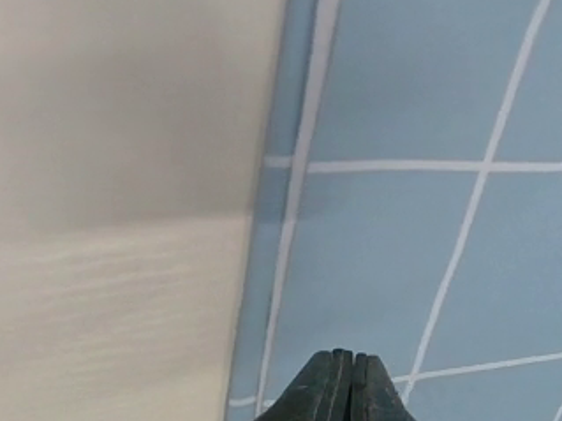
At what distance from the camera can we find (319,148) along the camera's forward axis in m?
0.18

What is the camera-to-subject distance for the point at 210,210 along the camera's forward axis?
0.18 metres

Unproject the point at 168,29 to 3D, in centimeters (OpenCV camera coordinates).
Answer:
(-2.3, -3.7, 15.1)

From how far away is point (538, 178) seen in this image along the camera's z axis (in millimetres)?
206

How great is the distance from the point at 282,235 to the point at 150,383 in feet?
0.20

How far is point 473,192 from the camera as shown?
20.2 centimetres

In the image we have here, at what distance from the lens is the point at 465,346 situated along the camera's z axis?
0.24m

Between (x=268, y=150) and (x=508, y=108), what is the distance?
0.222ft

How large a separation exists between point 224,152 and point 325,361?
2.41 inches

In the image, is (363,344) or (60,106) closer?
(60,106)

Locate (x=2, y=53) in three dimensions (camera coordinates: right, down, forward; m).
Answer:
(-0.053, -0.030, 0.145)

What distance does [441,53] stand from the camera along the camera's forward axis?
0.17 metres

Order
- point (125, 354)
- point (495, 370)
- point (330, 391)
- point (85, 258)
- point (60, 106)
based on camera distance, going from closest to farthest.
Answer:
point (330, 391) → point (60, 106) → point (85, 258) → point (125, 354) → point (495, 370)

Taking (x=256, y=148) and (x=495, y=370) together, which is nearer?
(x=256, y=148)

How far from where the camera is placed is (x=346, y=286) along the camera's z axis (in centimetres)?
20.7

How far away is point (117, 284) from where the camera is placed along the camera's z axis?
182mm

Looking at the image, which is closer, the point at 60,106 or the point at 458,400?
the point at 60,106

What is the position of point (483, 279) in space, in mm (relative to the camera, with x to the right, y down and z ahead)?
(66, 22, 223)

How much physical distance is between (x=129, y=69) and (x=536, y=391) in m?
0.20

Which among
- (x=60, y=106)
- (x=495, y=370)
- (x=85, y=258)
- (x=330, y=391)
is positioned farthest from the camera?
(x=495, y=370)

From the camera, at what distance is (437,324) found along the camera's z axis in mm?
229

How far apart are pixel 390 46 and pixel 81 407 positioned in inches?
5.13
